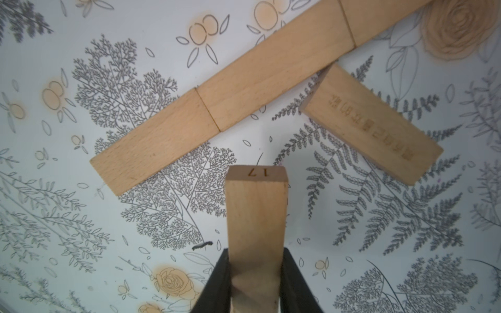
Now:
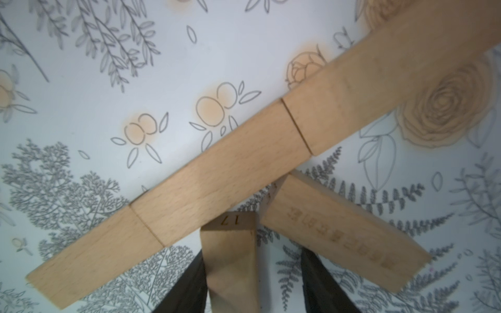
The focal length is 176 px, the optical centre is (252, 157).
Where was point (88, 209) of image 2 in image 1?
[146, 107]
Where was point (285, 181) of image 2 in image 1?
[329, 71]
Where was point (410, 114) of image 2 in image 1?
[432, 28]
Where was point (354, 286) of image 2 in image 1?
[372, 195]
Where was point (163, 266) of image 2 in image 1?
[206, 169]
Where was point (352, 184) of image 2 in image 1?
[379, 92]
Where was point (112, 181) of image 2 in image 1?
[171, 80]
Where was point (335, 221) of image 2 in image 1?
[367, 111]
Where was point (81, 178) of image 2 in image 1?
[144, 76]
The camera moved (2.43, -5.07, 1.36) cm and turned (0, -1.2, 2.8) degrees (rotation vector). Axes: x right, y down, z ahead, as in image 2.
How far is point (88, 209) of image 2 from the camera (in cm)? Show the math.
Same point in image 1: (146, 107)
Lens distortion: small
Corrected for the turn = (146, 107) rotated by (0, 1.2, -2.8) degrees = (149, 113)
Disparity in y = 113 - 209 = -96 px
Pixels from centre = 113 - 157 = -44 px
Depth = (focal length × move down - pixels from centre × move ahead) / disparity = (176 × (-5.07) - (-44) × 1.36) / (-96) = (-892.32 - (-59.84)) / (-96) = -832.48 / (-96) = 8.7 cm
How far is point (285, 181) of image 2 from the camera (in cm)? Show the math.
Same point in image 1: (329, 71)
Lens distortion: small, but non-square pixels can throw off triangulation
Estimated depth ≈ 7.1 cm
